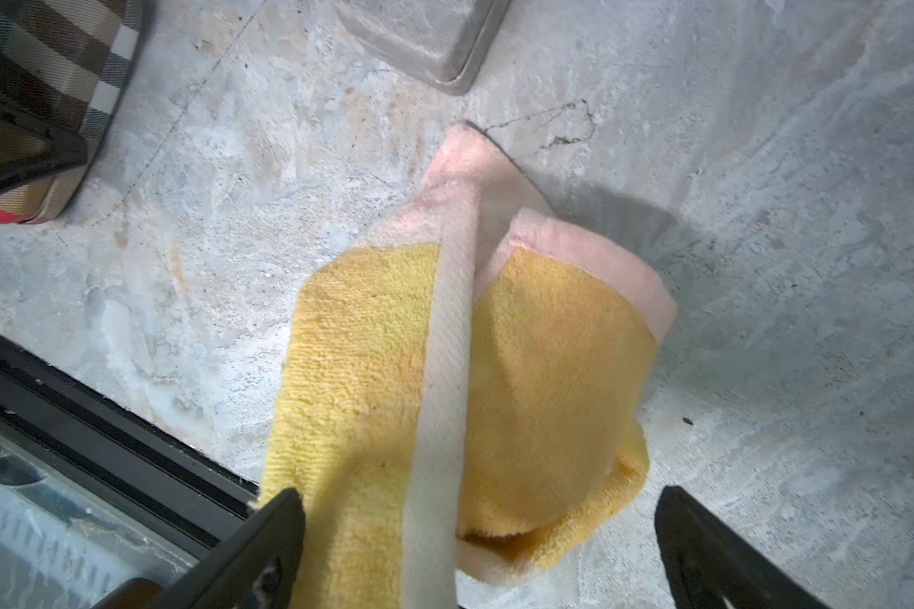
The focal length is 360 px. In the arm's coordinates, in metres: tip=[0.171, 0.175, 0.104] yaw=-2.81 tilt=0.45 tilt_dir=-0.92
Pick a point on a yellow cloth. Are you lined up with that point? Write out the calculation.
Yellow cloth: pixel (551, 367)
Going straight down, the gripper lands at: (511, 399)
Error right in the picture ~ 0.016 m
Error up in the picture ~ 0.033 m
Picture right, in the arm's axes = (cos(yaw), sin(yaw)) = (cos(-2.81), sin(-2.81)) = (-0.946, -0.326)
Picture up, in the arm's axes = (-sin(yaw), cos(yaw)) = (0.326, -0.946)
Move = error right * picture right + error up * picture up = 0.016 * (-0.946, -0.326) + 0.033 * (0.326, -0.946) = (-0.004, -0.036) m
Goal = tip + move = (0.171, 0.175) + (-0.004, -0.036) = (0.167, 0.139) m
Distance to move = sqrt((-0.004)**2 + (-0.036)**2) = 0.036 m
Lined up (within 0.02 m)? 0.036 >= 0.02, so no
